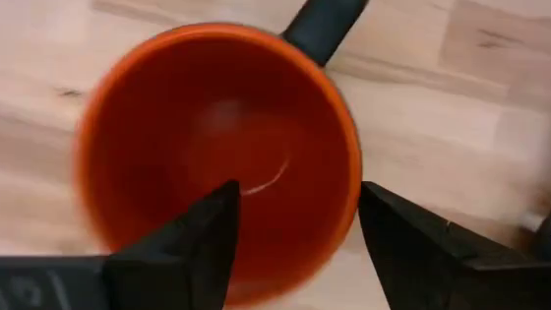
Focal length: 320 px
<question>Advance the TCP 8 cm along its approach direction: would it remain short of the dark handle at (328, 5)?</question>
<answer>no</answer>
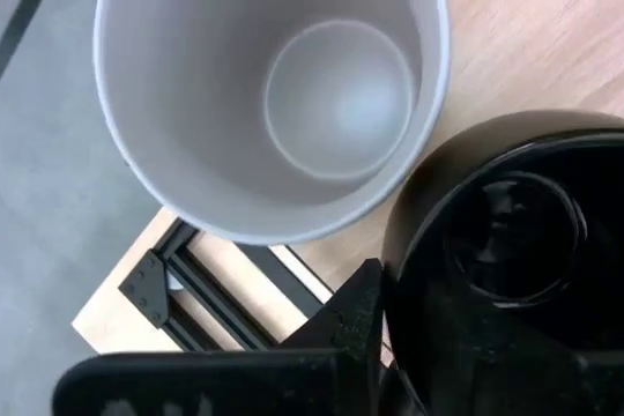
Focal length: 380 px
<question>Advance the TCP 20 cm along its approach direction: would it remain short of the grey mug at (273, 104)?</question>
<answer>no</answer>
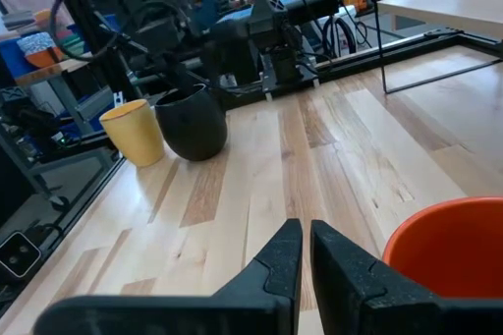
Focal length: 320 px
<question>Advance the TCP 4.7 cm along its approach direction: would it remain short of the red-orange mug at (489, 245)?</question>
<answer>no</answer>
